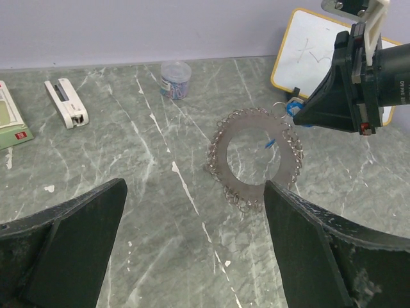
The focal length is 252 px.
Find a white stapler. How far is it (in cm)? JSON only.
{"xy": [66, 102], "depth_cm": 40.6}
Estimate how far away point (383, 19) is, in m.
0.20
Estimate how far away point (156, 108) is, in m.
0.48
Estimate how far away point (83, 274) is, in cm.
9.8
